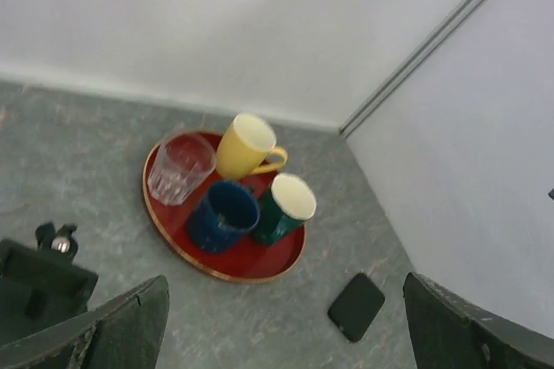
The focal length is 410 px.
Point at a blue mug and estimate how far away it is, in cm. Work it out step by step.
Location: (237, 208)
Endpoints: (202, 249), (245, 187)
Apparent size = sqrt((245 - 202)^2 + (249 - 187)^2) = 75 px
True size: about 11.3 cm
Distance = focal length * true size / apparent size = 410 * 11.3 / 75 = 61.8 cm
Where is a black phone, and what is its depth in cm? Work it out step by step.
Location: (353, 311)
Endpoints: (339, 294), (373, 319)
Apparent size = sqrt((373 - 339)^2 + (319 - 294)^2) = 42 px
True size: about 8.1 cm
Distance = focal length * true size / apparent size = 410 * 8.1 / 42 = 79.1 cm
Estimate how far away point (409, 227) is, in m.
0.990
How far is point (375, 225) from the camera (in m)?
0.945
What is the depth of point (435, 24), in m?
0.901
